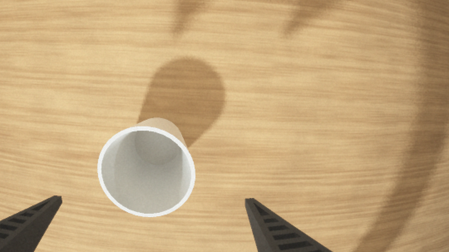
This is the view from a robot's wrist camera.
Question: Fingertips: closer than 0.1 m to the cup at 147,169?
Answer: no

